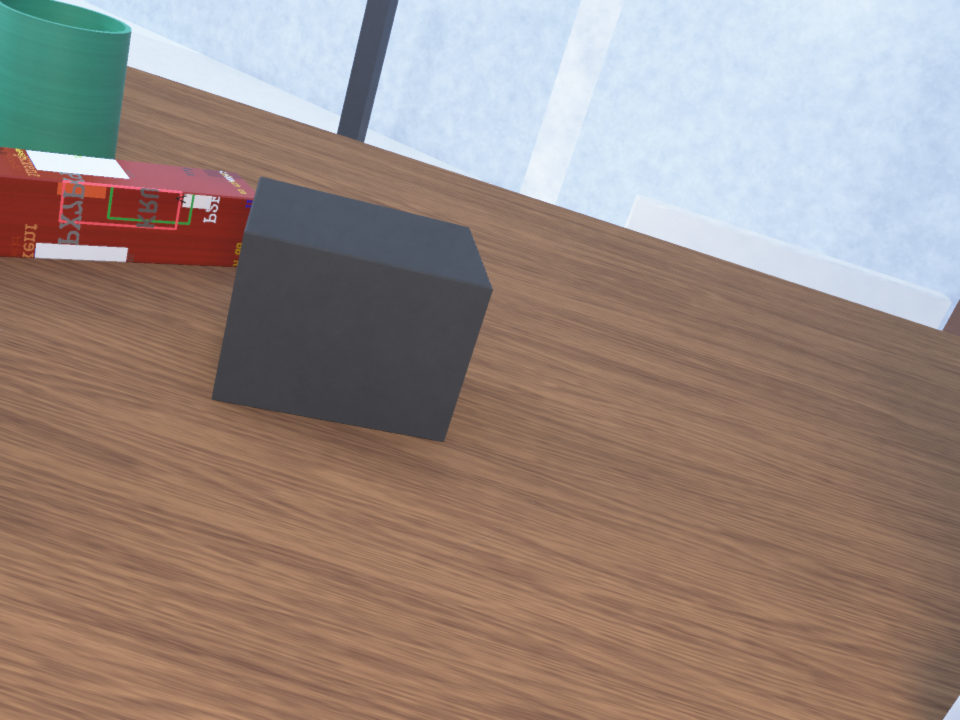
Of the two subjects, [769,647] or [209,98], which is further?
[209,98]

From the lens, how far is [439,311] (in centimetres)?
37.5

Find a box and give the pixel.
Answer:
[351, 313]

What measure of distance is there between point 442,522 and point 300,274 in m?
0.111

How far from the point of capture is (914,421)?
611 millimetres

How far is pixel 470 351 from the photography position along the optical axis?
385mm

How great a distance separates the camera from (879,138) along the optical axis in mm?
3325

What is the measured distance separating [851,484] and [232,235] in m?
0.360

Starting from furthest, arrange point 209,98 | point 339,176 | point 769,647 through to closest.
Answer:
1. point 209,98
2. point 339,176
3. point 769,647

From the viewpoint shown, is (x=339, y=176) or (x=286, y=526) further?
(x=339, y=176)

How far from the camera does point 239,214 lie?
0.494 m

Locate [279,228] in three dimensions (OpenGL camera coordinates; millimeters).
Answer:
(-79, 52, -362)

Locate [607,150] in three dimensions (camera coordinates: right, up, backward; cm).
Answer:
(53.6, 88.0, -385.2)

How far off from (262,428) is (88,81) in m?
0.259

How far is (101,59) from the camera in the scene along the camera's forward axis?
0.505 metres

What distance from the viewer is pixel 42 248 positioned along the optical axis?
44.7cm

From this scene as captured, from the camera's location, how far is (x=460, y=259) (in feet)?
1.290

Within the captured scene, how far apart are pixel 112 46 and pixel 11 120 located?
6.9 centimetres
